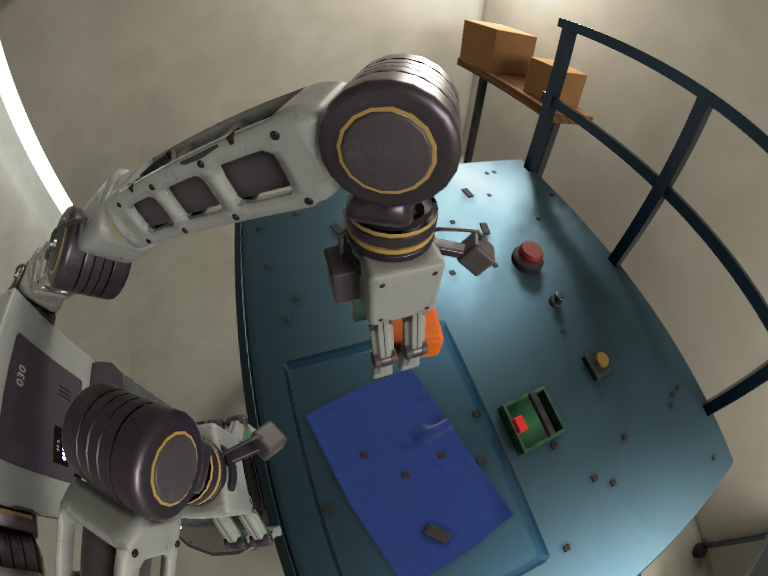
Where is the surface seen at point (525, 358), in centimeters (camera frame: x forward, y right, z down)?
(78.9, 36.9, 18.4)

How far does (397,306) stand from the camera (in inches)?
9.47

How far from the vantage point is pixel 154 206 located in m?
0.218

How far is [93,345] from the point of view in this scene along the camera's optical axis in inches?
63.18

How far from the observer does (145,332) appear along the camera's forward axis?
5.591ft

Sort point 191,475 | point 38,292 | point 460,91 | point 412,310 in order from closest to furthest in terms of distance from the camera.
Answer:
point 191,475 < point 412,310 < point 38,292 < point 460,91

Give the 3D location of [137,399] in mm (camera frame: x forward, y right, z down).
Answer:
(147, -145, 66)

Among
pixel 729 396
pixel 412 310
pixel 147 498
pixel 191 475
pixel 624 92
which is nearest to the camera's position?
pixel 147 498

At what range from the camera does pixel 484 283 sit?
0.937m

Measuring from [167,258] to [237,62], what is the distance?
1523mm

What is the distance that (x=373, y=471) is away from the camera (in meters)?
0.616

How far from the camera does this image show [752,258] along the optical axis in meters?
0.746

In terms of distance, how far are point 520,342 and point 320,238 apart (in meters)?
0.679

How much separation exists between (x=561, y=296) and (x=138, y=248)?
38.43 inches

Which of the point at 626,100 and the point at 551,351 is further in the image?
the point at 626,100

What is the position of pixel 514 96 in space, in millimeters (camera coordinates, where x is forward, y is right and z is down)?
(1425, 684, -1003)

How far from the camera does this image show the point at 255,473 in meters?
1.066

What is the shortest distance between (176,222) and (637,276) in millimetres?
2010

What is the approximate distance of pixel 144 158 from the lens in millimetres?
2012

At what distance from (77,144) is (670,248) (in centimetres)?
401.2

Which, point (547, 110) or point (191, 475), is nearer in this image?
point (191, 475)

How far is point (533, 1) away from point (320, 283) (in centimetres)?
226.5

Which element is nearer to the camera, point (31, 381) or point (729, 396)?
point (31, 381)
